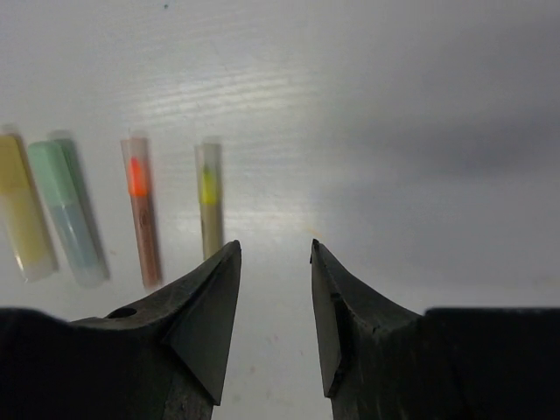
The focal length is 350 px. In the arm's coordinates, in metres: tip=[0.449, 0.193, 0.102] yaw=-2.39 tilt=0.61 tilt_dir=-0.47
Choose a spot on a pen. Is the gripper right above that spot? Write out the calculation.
Pen: pixel (135, 148)
Going straight down, the gripper lands at: (307, 201)
Gap right in the image ≈ -0.116 m
Gap up in the image ≈ 0.032 m
Image right, in the arm's axes = (cos(yaw), sin(yaw)) = (cos(-2.39), sin(-2.39)) = (-0.731, -0.683)
Image up, in the arm's axes = (-sin(yaw), cos(yaw)) = (0.683, -0.731)
Move = gap right · image right + gap up · image up = -0.116 · (-0.731, -0.683) + 0.032 · (0.683, -0.731) = (0.107, 0.056) m
Target = tip + move = (0.449, 0.193) + (0.107, 0.056) = (0.556, 0.249) m
Distance to move = √(0.107² + 0.056²) = 0.121 m
Lined up (within 0.02 m)? 0.121 ≥ 0.02, so no
